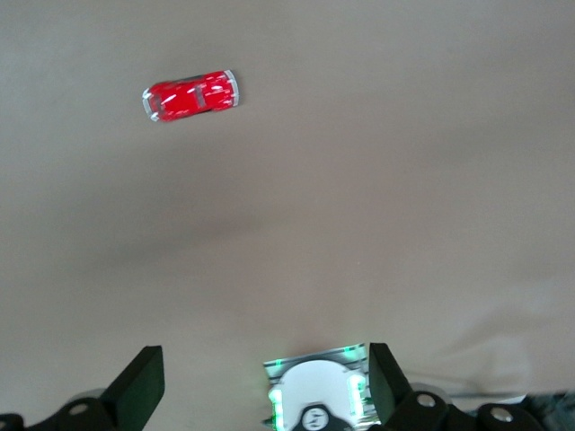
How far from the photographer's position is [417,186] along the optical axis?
514 mm

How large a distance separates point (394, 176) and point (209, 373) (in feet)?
1.647

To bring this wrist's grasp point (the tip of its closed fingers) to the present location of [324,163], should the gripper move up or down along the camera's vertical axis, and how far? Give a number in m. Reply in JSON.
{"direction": "up", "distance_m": 0.141}

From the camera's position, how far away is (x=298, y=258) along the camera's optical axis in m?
0.563

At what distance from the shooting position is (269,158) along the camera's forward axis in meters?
0.489

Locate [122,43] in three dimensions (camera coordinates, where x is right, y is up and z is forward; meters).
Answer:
(-0.204, 0.214, 0.420)

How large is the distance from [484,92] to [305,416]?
566 millimetres

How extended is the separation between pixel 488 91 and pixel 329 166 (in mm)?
231

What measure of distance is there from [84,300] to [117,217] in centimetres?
17.8

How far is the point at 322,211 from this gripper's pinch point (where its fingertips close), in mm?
375

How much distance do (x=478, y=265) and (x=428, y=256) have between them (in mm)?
92

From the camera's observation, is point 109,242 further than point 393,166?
Yes

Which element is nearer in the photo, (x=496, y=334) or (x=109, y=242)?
(x=109, y=242)

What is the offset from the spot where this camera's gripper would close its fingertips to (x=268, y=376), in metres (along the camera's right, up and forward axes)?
(-0.033, -0.247, 0.517)

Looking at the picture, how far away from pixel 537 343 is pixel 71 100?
88.3 centimetres

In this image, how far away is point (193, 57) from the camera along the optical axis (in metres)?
0.431

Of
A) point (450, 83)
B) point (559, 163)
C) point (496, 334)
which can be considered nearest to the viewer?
point (450, 83)

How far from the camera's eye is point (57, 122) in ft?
1.504

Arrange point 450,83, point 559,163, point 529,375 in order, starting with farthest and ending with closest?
point 529,375 → point 559,163 → point 450,83

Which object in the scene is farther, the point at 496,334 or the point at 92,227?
the point at 496,334

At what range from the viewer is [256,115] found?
463mm

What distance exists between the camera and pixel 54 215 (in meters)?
0.516

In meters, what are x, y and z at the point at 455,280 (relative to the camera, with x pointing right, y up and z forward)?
(0.282, -0.105, 0.592)

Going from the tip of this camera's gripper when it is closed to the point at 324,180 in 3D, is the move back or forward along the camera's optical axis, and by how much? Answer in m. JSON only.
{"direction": "forward", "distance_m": 0.342}

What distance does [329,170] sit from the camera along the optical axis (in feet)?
1.637

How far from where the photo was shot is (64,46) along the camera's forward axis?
1.376 ft

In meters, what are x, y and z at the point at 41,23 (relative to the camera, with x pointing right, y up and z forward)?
(-0.293, 0.231, 0.409)
